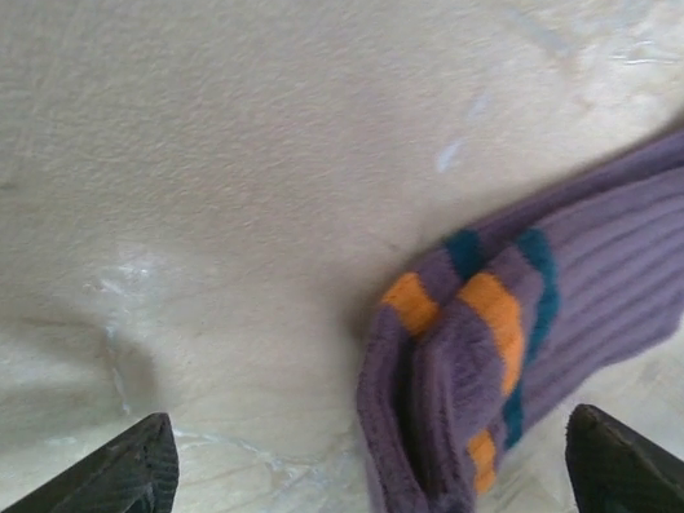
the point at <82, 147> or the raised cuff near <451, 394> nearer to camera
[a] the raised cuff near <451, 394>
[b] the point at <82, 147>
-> [b] the point at <82, 147>
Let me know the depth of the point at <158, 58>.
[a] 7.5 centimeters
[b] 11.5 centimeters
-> [a] 7.5 centimeters
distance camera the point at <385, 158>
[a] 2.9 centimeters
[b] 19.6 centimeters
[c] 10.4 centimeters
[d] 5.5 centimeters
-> [c] 10.4 centimeters
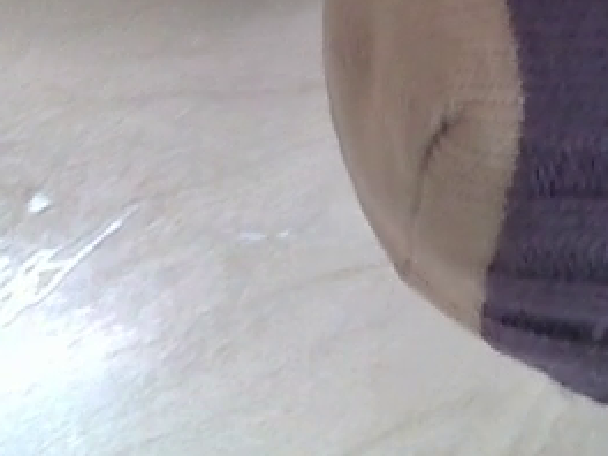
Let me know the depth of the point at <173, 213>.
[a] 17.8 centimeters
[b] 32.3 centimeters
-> [a] 17.8 centimeters
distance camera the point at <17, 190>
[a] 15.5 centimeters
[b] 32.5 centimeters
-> [a] 15.5 centimeters
